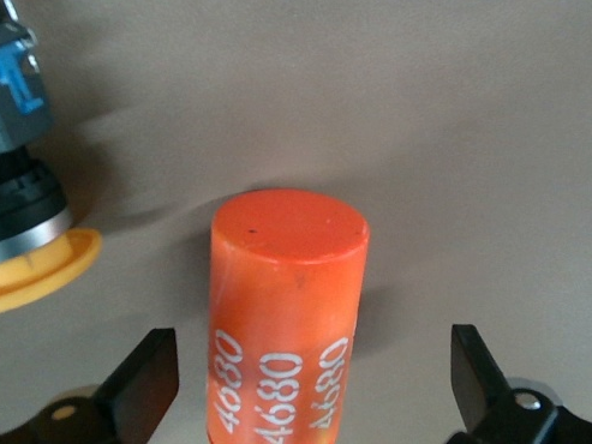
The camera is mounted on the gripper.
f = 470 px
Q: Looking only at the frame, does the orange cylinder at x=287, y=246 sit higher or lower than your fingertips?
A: Higher.
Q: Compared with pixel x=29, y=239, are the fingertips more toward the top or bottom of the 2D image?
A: Bottom.
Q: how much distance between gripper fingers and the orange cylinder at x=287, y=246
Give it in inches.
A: 2.3 in.
